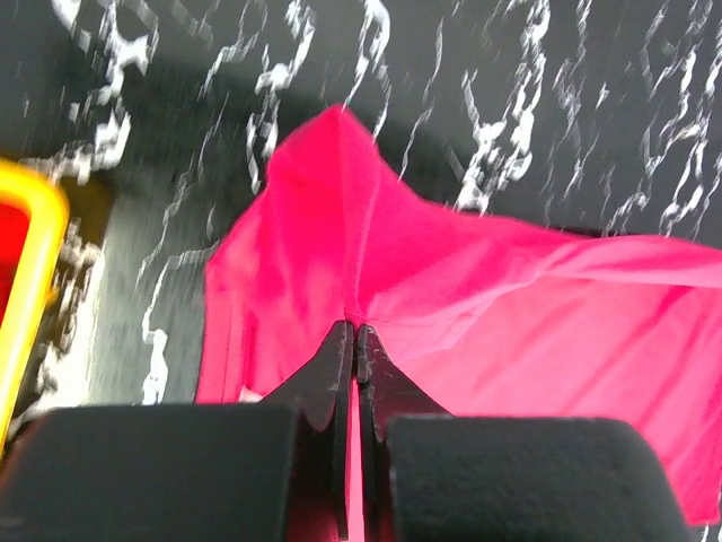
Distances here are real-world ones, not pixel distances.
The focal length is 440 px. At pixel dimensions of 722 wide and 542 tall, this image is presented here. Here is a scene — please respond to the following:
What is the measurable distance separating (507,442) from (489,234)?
311 millimetres

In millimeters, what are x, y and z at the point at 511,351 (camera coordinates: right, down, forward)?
(128, 66, 378)

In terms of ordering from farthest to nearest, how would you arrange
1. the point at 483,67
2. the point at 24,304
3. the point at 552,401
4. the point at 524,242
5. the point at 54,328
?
1. the point at 552,401
2. the point at 524,242
3. the point at 483,67
4. the point at 54,328
5. the point at 24,304

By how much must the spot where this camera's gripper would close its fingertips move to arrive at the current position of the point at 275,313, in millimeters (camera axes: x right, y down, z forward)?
(-55, 5, 137)

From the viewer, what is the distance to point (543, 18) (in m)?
0.333

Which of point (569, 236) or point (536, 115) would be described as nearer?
point (536, 115)

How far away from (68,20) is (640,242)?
1.463 ft

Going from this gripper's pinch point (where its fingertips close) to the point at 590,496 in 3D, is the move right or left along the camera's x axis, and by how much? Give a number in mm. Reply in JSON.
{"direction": "right", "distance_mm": 18}

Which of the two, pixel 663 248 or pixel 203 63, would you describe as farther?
pixel 663 248

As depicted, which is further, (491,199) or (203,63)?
(491,199)

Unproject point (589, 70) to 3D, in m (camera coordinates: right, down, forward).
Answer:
(0.186, -0.168, 0.357)

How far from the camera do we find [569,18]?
341mm

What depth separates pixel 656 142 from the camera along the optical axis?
397 millimetres

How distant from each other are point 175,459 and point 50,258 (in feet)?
0.708

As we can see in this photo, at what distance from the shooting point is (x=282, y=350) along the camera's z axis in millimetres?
292

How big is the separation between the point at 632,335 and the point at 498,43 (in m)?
0.300

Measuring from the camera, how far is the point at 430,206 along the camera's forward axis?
1.049 feet

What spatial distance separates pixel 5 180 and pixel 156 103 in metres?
0.096

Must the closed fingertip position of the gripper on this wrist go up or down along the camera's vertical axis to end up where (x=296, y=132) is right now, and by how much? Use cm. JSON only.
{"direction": "up", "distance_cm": 11.2}

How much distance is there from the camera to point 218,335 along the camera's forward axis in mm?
291

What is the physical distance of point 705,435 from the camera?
1.610 ft

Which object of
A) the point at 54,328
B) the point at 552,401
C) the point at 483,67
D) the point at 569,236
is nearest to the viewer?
the point at 54,328

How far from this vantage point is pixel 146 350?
0.279m

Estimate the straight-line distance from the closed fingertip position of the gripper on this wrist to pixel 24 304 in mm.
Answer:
162

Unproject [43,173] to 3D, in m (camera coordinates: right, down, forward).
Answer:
(-0.179, -0.057, 0.243)

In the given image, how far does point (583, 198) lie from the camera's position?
1.246 feet
